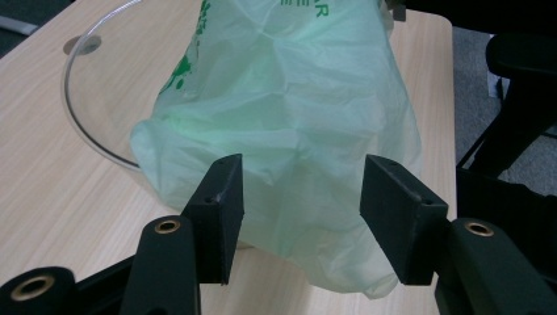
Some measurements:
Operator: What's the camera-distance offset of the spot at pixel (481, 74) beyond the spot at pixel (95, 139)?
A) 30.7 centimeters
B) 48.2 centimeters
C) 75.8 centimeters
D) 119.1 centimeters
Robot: D)
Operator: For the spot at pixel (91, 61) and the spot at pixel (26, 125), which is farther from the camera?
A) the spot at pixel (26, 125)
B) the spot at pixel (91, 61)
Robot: A)
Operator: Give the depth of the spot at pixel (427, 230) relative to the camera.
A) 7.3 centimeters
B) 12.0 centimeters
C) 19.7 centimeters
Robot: A)
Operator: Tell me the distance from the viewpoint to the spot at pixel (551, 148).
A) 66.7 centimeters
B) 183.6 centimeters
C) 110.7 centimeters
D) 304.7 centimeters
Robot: C)
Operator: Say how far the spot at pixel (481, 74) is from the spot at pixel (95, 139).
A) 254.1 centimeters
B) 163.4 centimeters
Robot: B)
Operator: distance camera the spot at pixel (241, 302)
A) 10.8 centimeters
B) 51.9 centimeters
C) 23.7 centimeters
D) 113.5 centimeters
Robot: C)
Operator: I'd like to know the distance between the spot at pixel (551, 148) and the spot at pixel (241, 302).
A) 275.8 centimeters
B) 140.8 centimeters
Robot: B)
